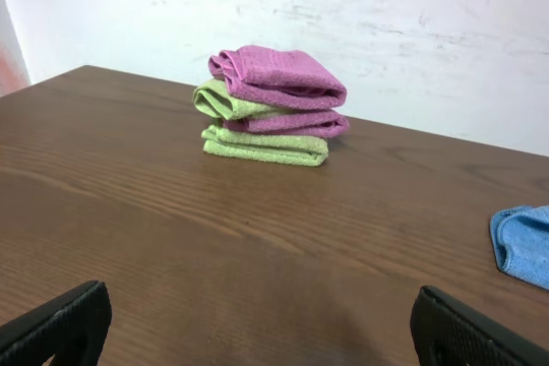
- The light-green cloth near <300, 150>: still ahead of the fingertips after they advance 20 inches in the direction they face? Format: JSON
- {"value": false}
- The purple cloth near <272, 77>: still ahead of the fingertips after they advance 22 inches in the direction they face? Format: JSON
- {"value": false}
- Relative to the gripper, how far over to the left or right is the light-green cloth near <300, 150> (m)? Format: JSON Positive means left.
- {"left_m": -0.053}
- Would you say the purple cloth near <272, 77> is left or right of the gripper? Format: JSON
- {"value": "right"}
